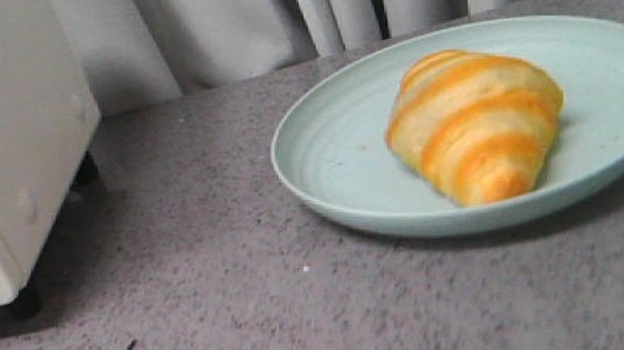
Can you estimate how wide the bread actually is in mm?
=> Roughly 76 millimetres
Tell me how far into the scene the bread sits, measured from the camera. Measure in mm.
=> Roughly 350 millimetres
